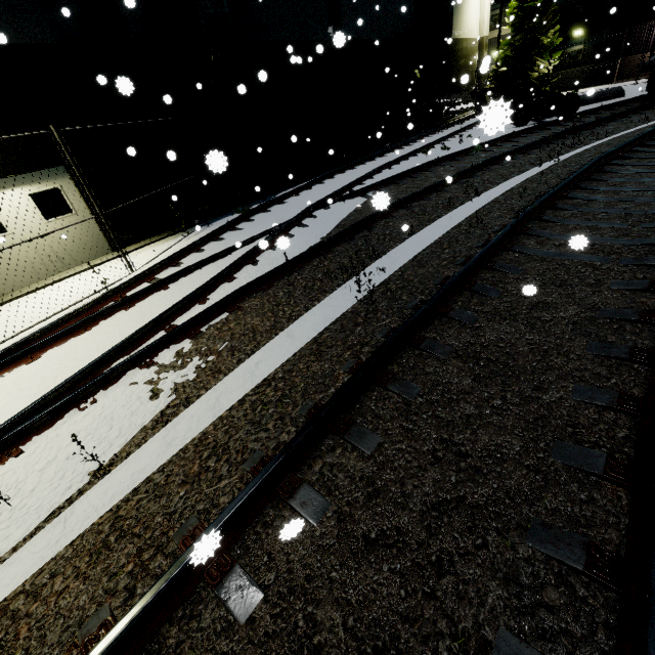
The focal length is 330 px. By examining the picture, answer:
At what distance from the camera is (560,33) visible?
26.5m

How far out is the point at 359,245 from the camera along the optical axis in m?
6.57

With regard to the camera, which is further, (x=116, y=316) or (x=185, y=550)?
(x=116, y=316)

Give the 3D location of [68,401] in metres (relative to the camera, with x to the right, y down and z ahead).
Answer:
(-2.90, 0.83, 3.66)

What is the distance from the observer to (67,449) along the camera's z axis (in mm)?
3275

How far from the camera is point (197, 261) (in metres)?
7.31

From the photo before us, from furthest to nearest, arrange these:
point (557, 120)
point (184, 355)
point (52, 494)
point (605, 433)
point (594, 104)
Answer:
point (594, 104) > point (557, 120) > point (184, 355) > point (52, 494) > point (605, 433)

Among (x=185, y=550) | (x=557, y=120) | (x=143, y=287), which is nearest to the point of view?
(x=185, y=550)

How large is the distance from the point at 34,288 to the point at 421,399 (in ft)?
33.8

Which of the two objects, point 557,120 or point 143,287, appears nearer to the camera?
point 143,287

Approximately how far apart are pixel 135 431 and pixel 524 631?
3511 millimetres

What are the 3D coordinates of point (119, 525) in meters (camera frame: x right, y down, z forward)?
(-1.65, 1.57, 2.59)

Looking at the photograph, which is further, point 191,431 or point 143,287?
point 143,287

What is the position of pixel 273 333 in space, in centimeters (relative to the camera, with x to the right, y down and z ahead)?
(-75, 8, 458)

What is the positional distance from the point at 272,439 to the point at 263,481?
559mm

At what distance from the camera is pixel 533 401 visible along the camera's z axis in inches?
108

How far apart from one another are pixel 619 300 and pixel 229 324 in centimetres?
481

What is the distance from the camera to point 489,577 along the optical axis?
6.03ft

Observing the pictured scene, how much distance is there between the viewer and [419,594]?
1.84 meters

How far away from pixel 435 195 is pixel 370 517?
320 inches

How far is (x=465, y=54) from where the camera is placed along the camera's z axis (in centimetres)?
2581

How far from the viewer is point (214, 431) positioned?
3.26 m

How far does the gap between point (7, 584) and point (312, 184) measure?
40.3ft
